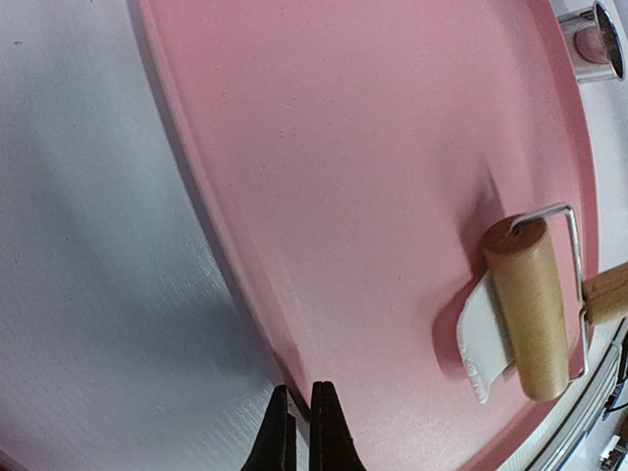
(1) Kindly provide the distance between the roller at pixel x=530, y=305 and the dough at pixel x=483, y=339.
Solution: The distance separating the roller at pixel x=530, y=305 and the dough at pixel x=483, y=339 is roughly 2.5 cm.
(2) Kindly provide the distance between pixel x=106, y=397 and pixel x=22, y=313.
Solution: The distance separating pixel x=106, y=397 and pixel x=22, y=313 is roughly 3.8 cm.
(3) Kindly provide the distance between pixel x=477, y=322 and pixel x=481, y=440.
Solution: The distance separating pixel x=477, y=322 and pixel x=481, y=440 is roughly 9.6 cm.
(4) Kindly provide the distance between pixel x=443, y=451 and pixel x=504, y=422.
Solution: The distance separating pixel x=443, y=451 and pixel x=504, y=422 is roughly 5.6 cm.
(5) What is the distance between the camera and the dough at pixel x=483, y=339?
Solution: From the viewpoint of this photo, the dough at pixel x=483, y=339 is 12.4 cm away.
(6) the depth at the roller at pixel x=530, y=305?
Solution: From the lens, the roller at pixel x=530, y=305 is about 11.2 cm away.
